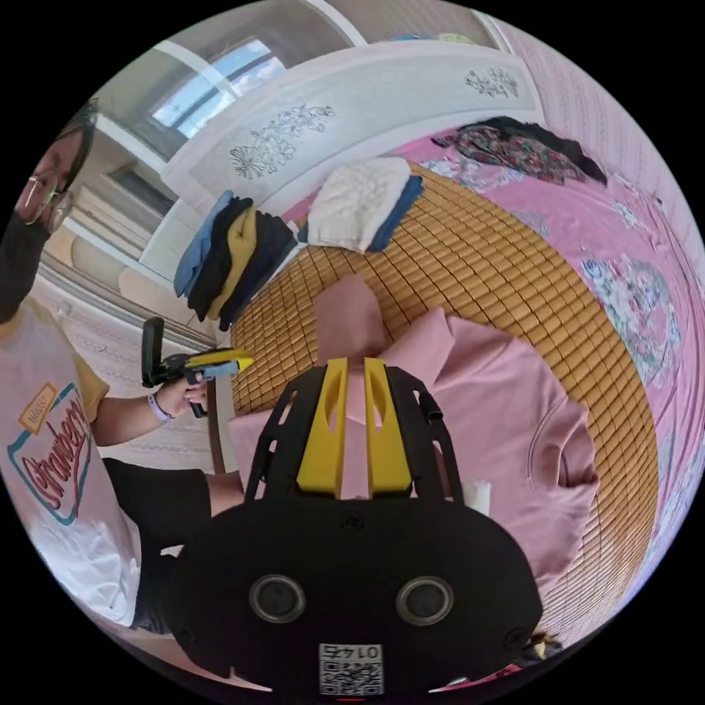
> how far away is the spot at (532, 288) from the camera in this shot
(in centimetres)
about 29.9 centimetres
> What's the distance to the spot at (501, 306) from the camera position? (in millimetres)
about 319 millimetres
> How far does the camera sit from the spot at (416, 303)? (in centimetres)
about 39.0 centimetres
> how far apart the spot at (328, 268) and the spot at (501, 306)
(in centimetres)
about 43.0 centimetres
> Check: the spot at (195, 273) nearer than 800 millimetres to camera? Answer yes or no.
yes
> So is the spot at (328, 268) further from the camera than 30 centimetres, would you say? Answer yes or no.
yes
